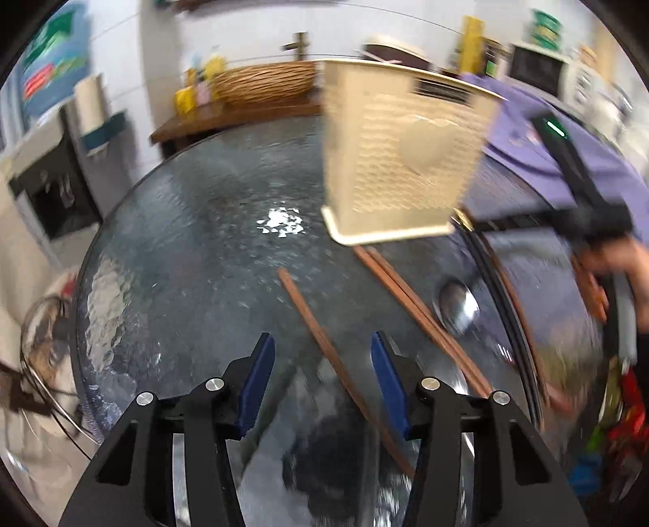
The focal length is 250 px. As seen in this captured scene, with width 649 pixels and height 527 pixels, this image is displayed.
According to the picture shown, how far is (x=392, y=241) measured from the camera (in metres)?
0.229

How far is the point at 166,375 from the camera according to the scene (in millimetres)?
139

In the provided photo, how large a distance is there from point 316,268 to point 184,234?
0.152 metres

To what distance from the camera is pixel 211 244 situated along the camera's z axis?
0.224m

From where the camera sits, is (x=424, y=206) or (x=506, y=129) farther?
(x=506, y=129)

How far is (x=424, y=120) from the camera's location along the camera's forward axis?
13.1cm

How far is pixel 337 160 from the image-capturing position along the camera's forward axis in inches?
6.66

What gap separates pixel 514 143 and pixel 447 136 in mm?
781

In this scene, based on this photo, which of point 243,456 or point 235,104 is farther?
point 235,104

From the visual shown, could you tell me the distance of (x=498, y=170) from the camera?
402 mm

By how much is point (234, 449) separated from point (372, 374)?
0.100 m

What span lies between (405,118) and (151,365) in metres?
0.244

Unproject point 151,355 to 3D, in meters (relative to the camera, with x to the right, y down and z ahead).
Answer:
(-0.130, 0.062, 0.147)

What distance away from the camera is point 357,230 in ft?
0.667

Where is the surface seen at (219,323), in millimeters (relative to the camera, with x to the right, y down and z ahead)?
(-77, 38, 170)

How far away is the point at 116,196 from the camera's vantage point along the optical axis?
2.025ft

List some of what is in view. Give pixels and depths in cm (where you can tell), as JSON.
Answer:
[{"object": "single brown chopstick", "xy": [324, 348], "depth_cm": 16.1}, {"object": "spoon", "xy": [456, 304], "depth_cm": 18.4}, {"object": "cream utensil holder", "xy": [401, 161], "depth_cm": 15.6}, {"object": "glass bench", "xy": [194, 251]}]

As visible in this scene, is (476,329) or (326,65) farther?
(476,329)
